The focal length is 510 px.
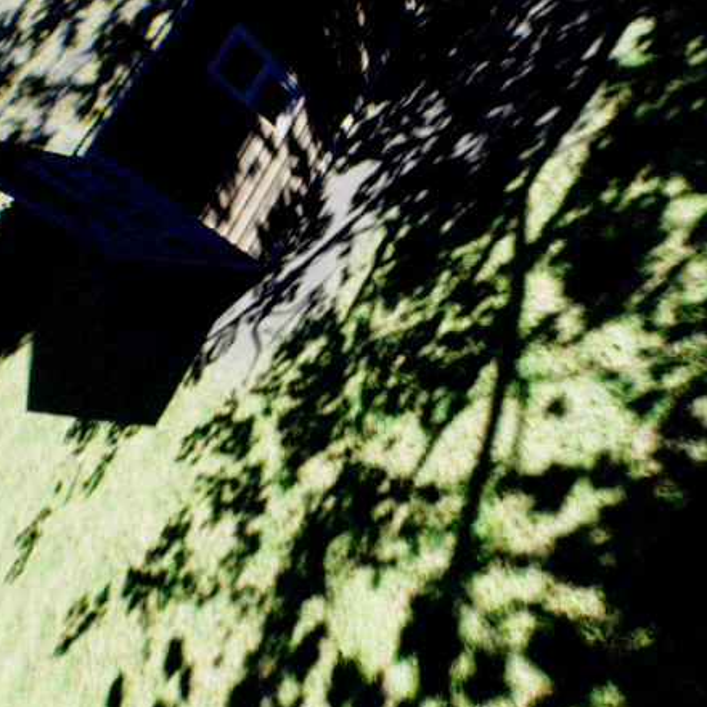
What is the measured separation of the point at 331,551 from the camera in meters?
5.70

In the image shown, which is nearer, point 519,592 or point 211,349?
point 519,592

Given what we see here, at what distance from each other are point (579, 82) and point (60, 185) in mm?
10090

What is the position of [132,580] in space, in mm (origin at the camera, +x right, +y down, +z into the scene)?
(-3199, 3328, 8076)

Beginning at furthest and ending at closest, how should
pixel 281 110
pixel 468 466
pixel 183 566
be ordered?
pixel 281 110, pixel 183 566, pixel 468 466

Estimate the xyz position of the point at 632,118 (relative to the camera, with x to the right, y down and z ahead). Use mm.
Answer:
(3163, -2665, 5430)

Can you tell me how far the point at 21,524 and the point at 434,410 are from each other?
1066 cm

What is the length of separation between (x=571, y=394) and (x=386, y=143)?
6092 mm

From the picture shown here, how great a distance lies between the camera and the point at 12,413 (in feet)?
54.4

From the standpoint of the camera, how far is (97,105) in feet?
21.1

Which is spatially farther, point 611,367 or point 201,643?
point 201,643

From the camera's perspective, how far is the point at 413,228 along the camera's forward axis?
7.25m

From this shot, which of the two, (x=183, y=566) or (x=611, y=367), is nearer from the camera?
(x=611, y=367)

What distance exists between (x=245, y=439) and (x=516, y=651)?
482 cm

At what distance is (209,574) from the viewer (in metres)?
6.93

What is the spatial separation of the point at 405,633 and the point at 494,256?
4061 millimetres

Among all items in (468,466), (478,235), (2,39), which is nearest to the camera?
(468,466)

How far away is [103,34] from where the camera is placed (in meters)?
7.11

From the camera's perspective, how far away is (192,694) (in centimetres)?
621

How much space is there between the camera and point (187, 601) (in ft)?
23.0

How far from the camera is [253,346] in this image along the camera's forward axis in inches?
347

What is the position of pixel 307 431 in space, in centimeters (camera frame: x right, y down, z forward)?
(-56, 101, 687)

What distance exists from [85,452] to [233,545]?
613 cm
